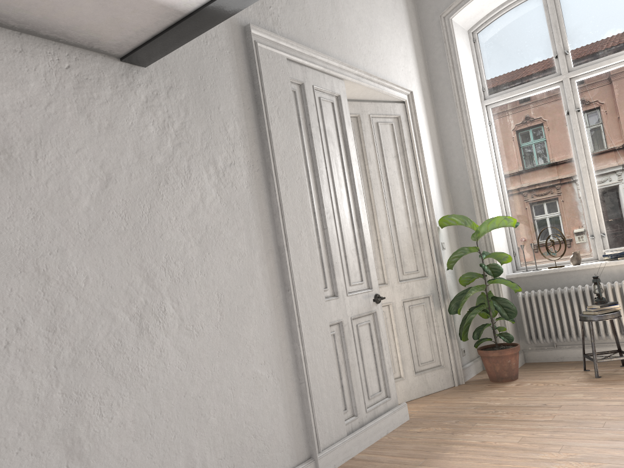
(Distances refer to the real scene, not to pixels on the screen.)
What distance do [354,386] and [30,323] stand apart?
234 centimetres

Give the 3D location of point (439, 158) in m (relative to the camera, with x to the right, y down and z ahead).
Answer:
(1.36, -0.86, 5.80)

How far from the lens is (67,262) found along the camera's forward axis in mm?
2317

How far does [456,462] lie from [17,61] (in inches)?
123

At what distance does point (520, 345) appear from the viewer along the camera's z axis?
5.73 meters

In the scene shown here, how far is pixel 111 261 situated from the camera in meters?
2.48

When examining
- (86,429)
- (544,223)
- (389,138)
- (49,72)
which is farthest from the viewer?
(544,223)

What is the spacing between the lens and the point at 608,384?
438 cm

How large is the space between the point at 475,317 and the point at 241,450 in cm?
356

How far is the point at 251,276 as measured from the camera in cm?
320

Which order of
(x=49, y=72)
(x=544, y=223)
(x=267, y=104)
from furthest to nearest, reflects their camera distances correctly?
(x=544, y=223)
(x=267, y=104)
(x=49, y=72)

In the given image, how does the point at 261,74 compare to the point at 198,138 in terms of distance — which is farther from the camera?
the point at 261,74

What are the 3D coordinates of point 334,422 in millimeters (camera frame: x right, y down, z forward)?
(147, 1219, 3580)

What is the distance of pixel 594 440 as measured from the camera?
325 cm

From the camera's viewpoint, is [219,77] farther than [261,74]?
No

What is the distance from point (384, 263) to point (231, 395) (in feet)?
7.88

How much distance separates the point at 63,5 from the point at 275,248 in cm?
177

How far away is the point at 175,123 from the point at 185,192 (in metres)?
0.38

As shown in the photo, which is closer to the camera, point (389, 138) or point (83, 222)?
point (83, 222)

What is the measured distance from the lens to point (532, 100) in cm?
581

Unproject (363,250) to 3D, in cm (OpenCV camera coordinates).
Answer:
(41, 10, 432)

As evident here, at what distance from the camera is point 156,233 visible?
2710 millimetres

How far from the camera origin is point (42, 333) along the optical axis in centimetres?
218
